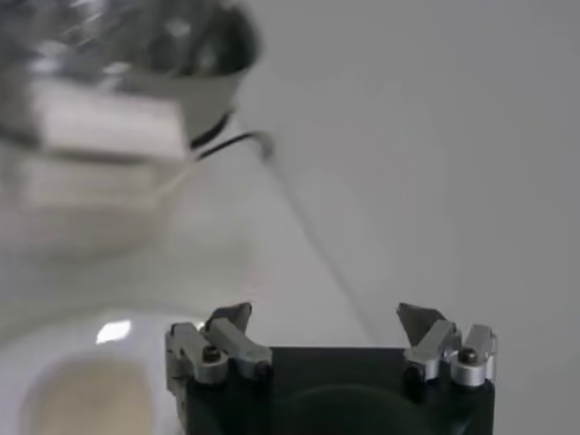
Operator: Is the spot at pixel (190, 302) more in the foreground than the spot at pixel (306, 297)?
[a] Yes
[b] No
Robot: a
Operator: Is the spot at pixel (273, 70) more in the foreground than the spot at pixel (532, 410)?
[a] Yes
[b] No
Robot: b
Operator: Is the spot at pixel (18, 260) more in the foreground than the spot at pixel (461, 377)?
[a] Yes
[b] No
Robot: b
Operator: Along the viewing direction, how far away is the spot at pixel (275, 112)?
[a] 7.9 centimetres
[b] 32.2 centimetres
[c] 15.9 centimetres
[d] 64.9 centimetres
Robot: d
Operator: Distance of the spot at pixel (18, 260) relative to the spot at pixel (275, 112)?
[a] 89.5 centimetres
[b] 43.0 centimetres
[c] 9.9 centimetres
[d] 20.7 centimetres
Robot: b
Operator: Roughly how far is the spot at pixel (273, 70) from the spot at pixel (461, 377) in the actual scene?
[a] 28.1 centimetres
[b] 61.0 centimetres
Robot: b
